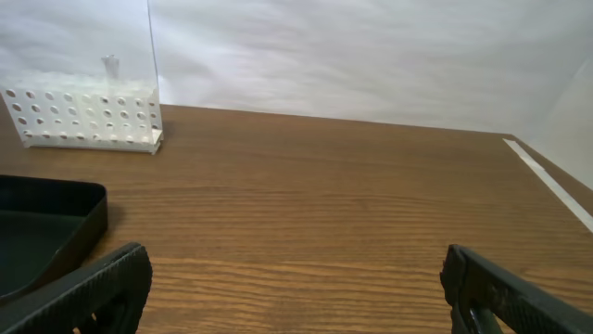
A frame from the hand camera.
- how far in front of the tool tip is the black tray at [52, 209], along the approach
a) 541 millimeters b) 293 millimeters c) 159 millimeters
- c) 159 millimeters
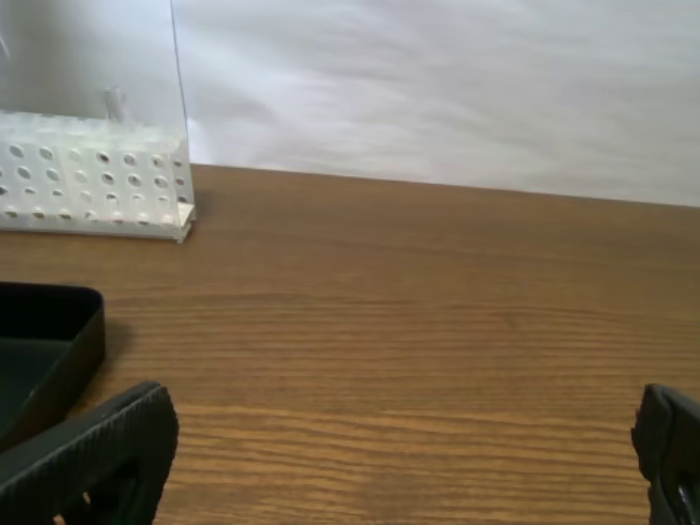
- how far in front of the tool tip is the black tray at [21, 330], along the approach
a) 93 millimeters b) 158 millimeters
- b) 158 millimeters
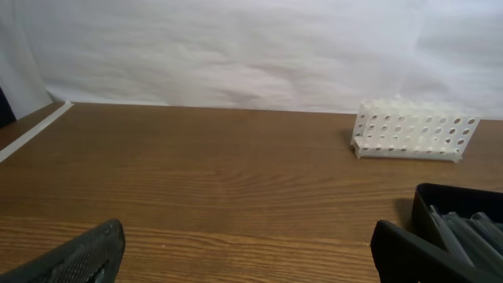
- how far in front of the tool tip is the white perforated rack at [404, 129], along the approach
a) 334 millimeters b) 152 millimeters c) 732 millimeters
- a) 334 millimeters
